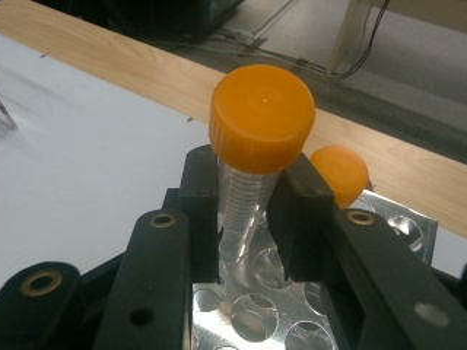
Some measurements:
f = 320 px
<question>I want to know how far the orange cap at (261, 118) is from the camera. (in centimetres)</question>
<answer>roughly 5.6 centimetres</answer>
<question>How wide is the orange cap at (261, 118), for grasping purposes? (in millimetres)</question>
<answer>roughly 18 millimetres</answer>
